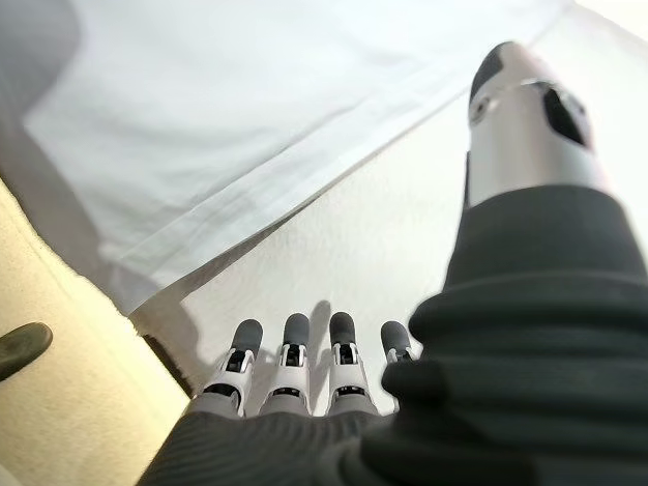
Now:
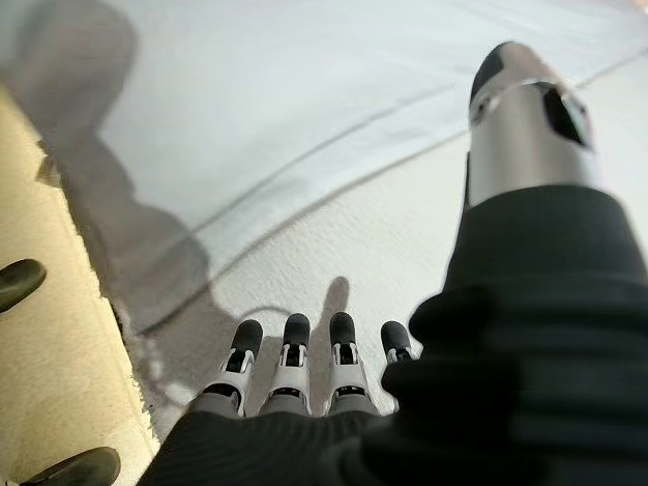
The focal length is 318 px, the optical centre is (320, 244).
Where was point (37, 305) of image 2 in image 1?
[51, 368]
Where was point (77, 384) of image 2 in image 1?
[114, 438]
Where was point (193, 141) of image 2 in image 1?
[220, 160]
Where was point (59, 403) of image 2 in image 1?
[100, 462]
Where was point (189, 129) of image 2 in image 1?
[214, 150]
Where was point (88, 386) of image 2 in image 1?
[126, 436]
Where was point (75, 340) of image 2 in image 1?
[100, 394]
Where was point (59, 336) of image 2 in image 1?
[82, 394]
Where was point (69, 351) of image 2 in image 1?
[97, 407]
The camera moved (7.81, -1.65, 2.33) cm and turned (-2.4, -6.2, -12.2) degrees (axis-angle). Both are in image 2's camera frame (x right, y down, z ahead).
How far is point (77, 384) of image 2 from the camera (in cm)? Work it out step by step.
Same point in image 1: (114, 438)
Lens distortion: small
Without the rotation = (114, 438) rotated by (2.4, 6.2, 12.2) degrees = (132, 369)
Parallax in x = 132 - 77 = 55 px
Pixels from centre = 132 - 320 = -188 px
Depth = (focal length * move right - pixels from centre * move ahead) / parallax = (318 * 7.81 - (-188) * 2.33) / 55 = (2483.58 - (-438.04)) / 55 = 2921.62 / 55 = 53.1 cm
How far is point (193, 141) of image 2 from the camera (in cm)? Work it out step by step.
Same point in image 1: (220, 160)
Lens distortion: small
Without the rotation = (220, 160) rotated by (2.4, 6.2, 12.2) degrees = (276, 132)
Parallax in x = 276 - 193 = 83 px
Pixels from centre = 276 - 320 = -44 px
Depth = (focal length * move right - pixels from centre * move ahead) / parallax = (318 * 7.81 - (-44) * 2.33) / 83 = (2483.58 - (-102.52)) / 83 = 2586.1 / 83 = 31.2 cm
